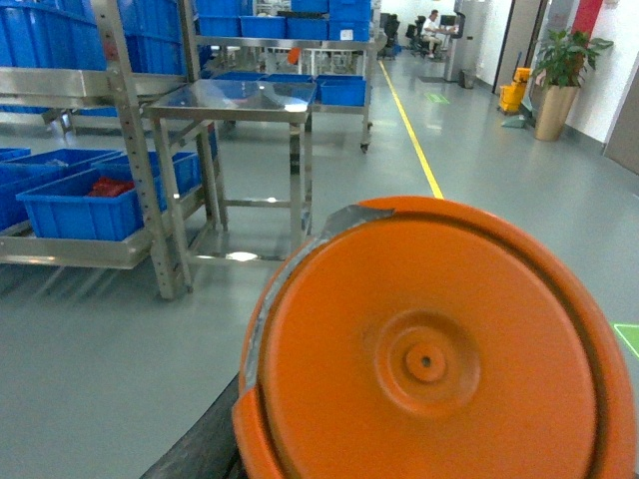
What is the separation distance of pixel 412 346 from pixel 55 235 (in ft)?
5.361

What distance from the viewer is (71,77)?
3.566ft

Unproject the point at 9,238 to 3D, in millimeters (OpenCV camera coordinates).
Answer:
(-1100, -36, 1378)

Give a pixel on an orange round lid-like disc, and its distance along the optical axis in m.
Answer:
(439,349), 0.079 m

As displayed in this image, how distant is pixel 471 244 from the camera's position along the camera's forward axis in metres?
0.076

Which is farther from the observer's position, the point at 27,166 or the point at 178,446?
the point at 27,166

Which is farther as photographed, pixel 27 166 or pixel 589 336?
pixel 27 166

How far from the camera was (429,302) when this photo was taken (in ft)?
0.265

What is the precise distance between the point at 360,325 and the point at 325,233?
0.069 ft

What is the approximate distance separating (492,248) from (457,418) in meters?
0.032

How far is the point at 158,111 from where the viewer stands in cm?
131.9

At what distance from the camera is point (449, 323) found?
0.080m

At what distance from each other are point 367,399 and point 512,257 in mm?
39

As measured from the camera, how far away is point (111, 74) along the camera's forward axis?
1.194m

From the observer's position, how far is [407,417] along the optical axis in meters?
0.077

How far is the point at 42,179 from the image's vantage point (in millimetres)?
1610

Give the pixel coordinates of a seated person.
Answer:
(431,28)

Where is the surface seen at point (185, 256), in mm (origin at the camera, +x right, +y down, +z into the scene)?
(-582, 35, 1637)

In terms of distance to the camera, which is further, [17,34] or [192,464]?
[17,34]
